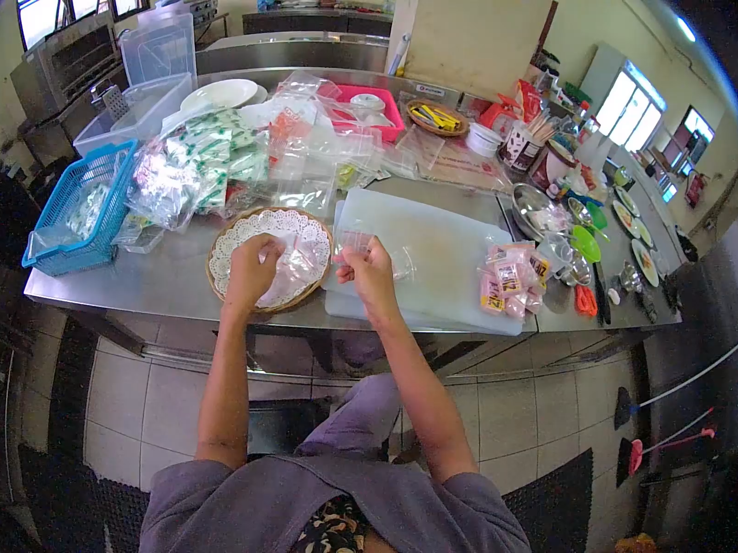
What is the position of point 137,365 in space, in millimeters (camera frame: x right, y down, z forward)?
(-1117, 433, 999)

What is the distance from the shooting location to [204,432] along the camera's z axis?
27.4 cm

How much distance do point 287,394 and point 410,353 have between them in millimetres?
896

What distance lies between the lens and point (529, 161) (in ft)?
2.39

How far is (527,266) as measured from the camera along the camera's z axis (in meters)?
0.45

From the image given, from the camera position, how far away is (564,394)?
1.29 m

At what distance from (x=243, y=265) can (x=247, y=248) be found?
2.3 cm

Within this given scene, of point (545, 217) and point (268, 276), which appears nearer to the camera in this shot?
point (268, 276)

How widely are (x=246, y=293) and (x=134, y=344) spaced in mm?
1066

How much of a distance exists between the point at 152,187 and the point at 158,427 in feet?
3.71

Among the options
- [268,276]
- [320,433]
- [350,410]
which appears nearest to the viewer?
[268,276]

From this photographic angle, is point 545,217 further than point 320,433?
Yes

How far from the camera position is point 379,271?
1.145 ft

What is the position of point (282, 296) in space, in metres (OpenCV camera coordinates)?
(-0.126, 0.029, 0.402)

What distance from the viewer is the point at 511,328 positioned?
44.1 centimetres

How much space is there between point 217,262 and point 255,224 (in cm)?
10.1

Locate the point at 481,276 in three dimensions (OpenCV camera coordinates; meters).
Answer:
(0.195, 0.000, 0.466)

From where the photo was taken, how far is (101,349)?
3.222 feet

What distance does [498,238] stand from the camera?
0.52 m

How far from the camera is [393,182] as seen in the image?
60.4 centimetres

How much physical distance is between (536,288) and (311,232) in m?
0.43

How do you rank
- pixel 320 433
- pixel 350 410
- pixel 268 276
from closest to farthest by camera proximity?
1. pixel 268 276
2. pixel 320 433
3. pixel 350 410
